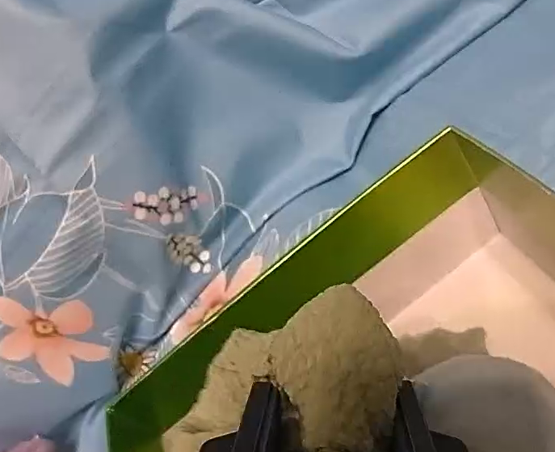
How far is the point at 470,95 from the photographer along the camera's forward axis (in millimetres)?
284

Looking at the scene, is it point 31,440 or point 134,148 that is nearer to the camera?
point 134,148

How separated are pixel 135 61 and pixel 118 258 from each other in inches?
4.96

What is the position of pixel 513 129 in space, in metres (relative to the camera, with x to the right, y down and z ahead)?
(0.126, -0.054, 0.244)

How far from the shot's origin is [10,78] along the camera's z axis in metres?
0.269

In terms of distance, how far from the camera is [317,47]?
0.318m

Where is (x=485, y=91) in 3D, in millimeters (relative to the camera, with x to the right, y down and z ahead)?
(124, -84, 276)

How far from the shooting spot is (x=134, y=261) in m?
0.320

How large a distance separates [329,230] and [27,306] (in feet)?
0.767

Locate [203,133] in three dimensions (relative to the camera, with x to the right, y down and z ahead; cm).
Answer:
(-5.0, -6.3, 33.3)

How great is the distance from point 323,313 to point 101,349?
27.1cm

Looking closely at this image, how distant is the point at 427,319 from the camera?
211 millimetres

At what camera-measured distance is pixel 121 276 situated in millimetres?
320

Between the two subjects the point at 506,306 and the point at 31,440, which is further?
the point at 31,440

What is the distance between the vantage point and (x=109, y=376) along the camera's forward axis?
0.352 metres

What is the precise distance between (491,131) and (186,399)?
21.1 centimetres

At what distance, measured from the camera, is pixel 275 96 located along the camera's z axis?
34.4cm

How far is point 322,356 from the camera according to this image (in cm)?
10.4

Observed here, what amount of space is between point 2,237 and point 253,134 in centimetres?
18.7

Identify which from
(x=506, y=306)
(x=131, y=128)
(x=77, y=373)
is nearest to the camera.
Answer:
(x=506, y=306)

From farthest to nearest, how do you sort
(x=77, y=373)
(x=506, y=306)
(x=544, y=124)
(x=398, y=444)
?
(x=77, y=373) > (x=544, y=124) > (x=506, y=306) > (x=398, y=444)

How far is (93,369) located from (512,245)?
29.4cm
